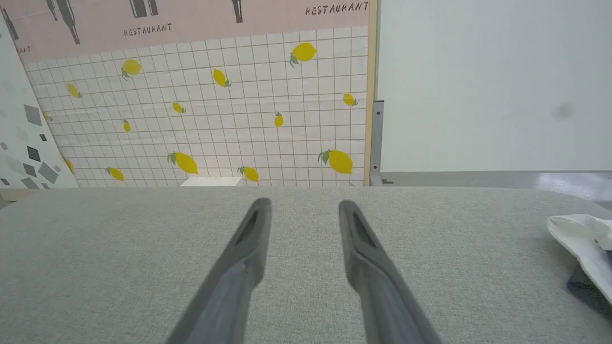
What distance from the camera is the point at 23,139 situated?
111.8 cm

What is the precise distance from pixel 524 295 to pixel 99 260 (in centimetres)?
44.5

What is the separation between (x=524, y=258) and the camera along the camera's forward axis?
0.927 feet

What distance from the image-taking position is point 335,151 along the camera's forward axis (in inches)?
37.44

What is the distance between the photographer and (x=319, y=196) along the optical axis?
432 millimetres

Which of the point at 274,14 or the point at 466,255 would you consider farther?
the point at 274,14

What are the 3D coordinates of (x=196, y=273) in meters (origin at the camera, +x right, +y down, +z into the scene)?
(-0.116, 0.108, 0.286)

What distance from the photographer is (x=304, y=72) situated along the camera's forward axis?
0.86 m

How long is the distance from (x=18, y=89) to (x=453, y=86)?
1.63m

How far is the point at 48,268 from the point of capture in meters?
0.31

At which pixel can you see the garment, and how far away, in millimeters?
[603,250], 260 millimeters

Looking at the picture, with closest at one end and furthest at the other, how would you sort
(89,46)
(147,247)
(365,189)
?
(147,247) → (365,189) → (89,46)

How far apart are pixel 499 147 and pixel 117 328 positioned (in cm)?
119.0

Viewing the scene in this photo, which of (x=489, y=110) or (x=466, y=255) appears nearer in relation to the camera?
(x=466, y=255)

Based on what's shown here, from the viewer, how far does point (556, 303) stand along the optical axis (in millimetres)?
231

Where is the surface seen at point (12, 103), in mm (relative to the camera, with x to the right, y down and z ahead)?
(-1199, -283, 1042)

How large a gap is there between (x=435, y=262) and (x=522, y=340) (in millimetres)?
91

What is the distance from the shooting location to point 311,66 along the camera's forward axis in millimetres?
850
